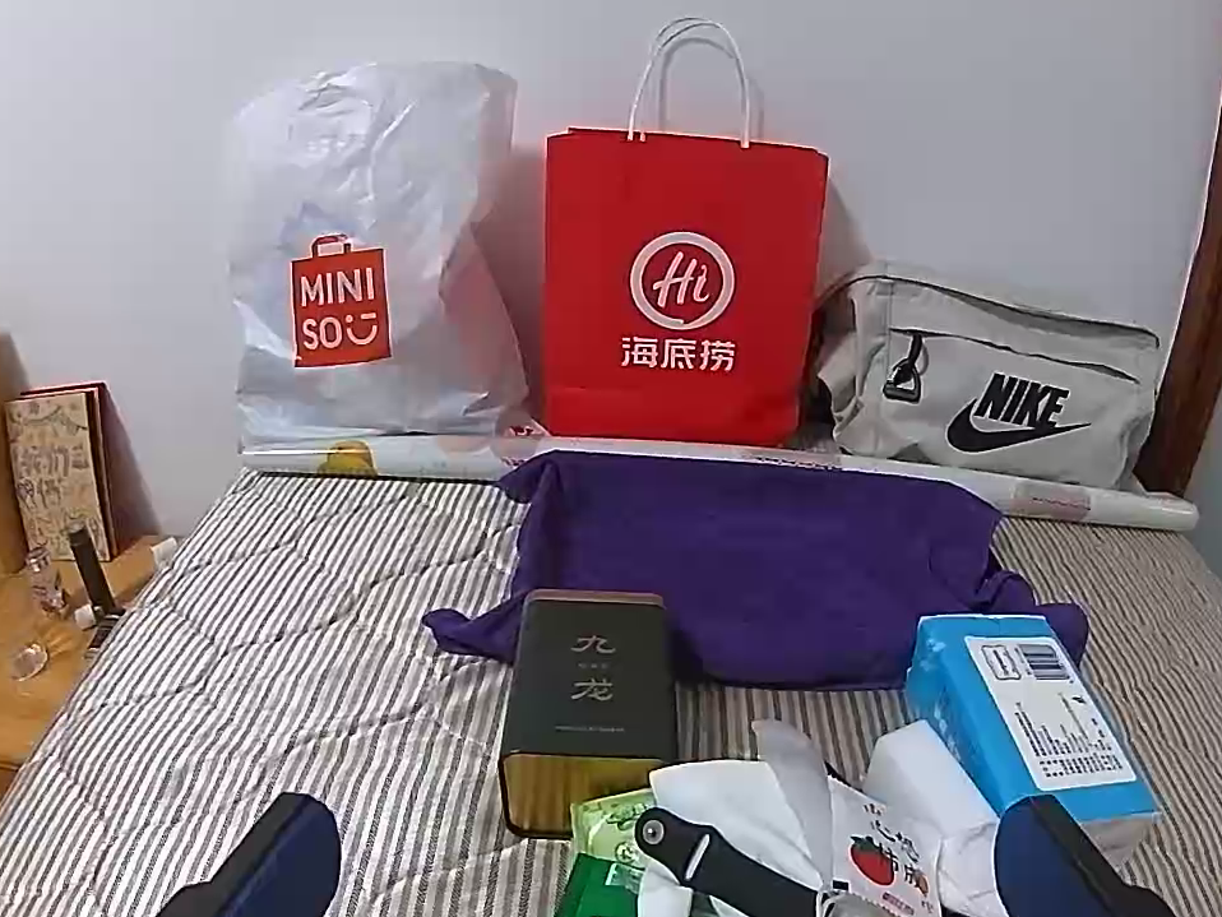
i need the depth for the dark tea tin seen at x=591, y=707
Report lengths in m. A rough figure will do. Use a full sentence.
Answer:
The camera is separated from the dark tea tin seen at x=591, y=707 by 0.35 m.
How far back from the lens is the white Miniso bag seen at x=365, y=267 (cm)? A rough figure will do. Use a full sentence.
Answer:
The range from the camera to the white Miniso bag seen at x=365, y=267 is 54 cm.
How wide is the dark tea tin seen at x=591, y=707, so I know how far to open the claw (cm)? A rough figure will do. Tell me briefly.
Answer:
The dark tea tin seen at x=591, y=707 measures 8 cm across.
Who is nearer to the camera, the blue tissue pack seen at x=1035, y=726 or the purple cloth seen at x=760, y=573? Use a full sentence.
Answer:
Of the blue tissue pack seen at x=1035, y=726 and the purple cloth seen at x=760, y=573, nearest the camera position is the blue tissue pack.
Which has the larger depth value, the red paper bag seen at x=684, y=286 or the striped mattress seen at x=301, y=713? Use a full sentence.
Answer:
Of the two, the red paper bag seen at x=684, y=286 and the striped mattress seen at x=301, y=713, the farther is the red paper bag.
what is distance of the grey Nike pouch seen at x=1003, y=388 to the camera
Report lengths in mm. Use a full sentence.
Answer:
Seen from the camera, the grey Nike pouch seen at x=1003, y=388 lies at a depth of 641 mm.
